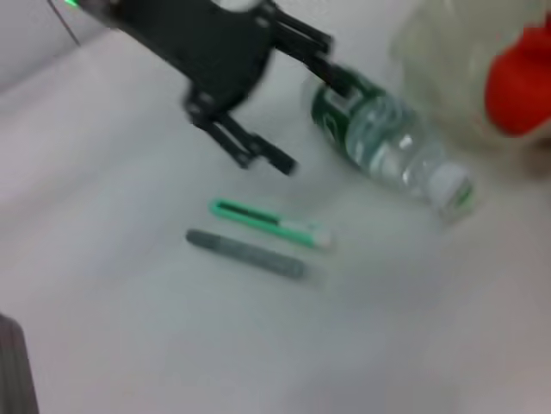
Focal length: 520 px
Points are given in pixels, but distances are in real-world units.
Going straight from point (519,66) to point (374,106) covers four inches.
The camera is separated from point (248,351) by fourteen inches.
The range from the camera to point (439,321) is thirteen inches.
